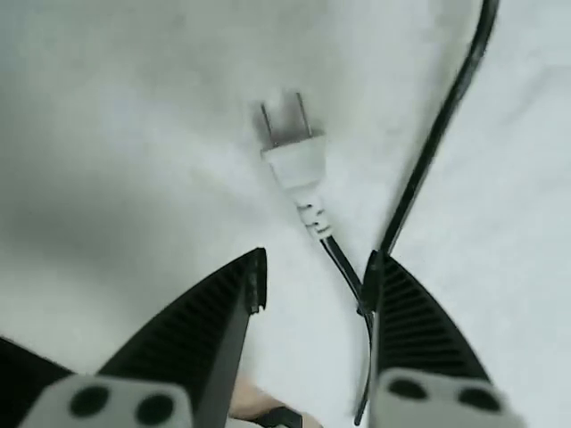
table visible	yes
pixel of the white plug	x=293, y=160
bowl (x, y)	not in view
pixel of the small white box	no small white box in view
